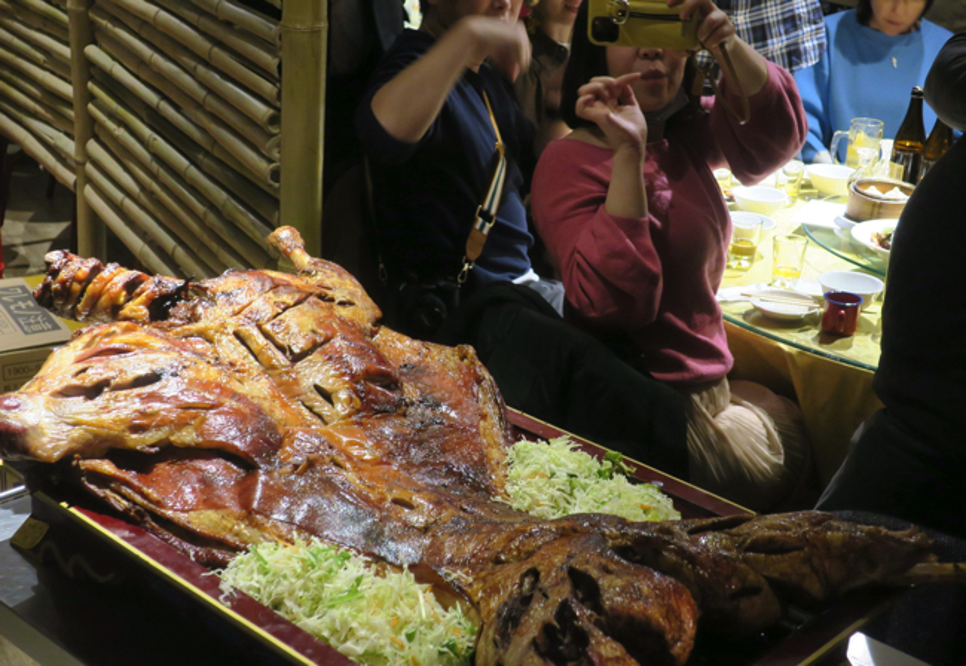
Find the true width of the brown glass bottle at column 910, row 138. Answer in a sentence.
The span of the brown glass bottle at column 910, row 138 from edge to edge is 0.07 m.
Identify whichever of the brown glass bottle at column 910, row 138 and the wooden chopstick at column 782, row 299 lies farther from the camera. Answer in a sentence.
Of the brown glass bottle at column 910, row 138 and the wooden chopstick at column 782, row 299, the more distant from the viewpoint is the brown glass bottle.
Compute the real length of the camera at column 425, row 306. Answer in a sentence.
The true length of the camera at column 425, row 306, not its pixel size, is 0.14 m.
